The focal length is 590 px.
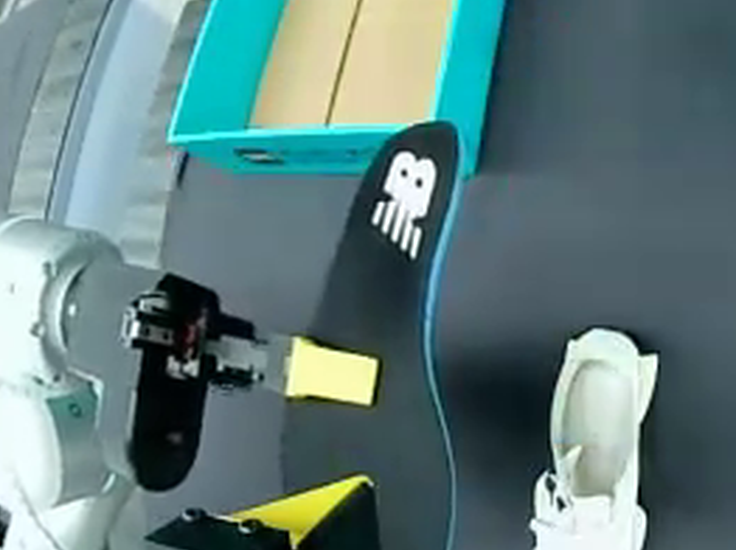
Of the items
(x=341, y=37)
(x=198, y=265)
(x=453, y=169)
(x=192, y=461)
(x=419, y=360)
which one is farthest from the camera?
(x=198, y=265)

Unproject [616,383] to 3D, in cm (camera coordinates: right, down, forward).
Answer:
(21.5, 9.7, 48.0)

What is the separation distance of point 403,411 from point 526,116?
46.9 cm

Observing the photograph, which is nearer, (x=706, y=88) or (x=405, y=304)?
(x=405, y=304)

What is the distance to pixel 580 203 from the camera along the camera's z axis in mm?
591

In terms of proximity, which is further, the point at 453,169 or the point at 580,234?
the point at 580,234

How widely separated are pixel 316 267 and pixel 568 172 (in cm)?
32.6

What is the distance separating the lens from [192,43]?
36.73 inches

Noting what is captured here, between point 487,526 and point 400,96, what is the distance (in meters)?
0.512

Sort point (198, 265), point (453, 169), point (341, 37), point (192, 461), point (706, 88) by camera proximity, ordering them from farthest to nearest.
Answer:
point (198, 265) → point (341, 37) → point (706, 88) → point (192, 461) → point (453, 169)

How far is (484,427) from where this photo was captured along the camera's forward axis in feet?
1.995

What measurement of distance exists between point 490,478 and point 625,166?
36.6 centimetres

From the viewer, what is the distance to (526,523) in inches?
22.52

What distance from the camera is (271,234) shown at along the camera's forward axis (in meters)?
0.780

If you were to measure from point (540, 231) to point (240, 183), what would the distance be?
43.4 centimetres

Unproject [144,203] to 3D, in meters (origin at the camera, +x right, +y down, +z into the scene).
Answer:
(-0.377, -0.111, 0.923)

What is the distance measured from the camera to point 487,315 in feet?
2.043

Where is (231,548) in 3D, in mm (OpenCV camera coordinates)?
(-22, 37, 77)

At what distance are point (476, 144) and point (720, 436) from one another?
0.411 meters

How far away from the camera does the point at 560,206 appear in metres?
0.601

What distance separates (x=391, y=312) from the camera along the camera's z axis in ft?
0.910

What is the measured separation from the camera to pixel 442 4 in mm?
709

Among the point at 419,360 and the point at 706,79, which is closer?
the point at 419,360
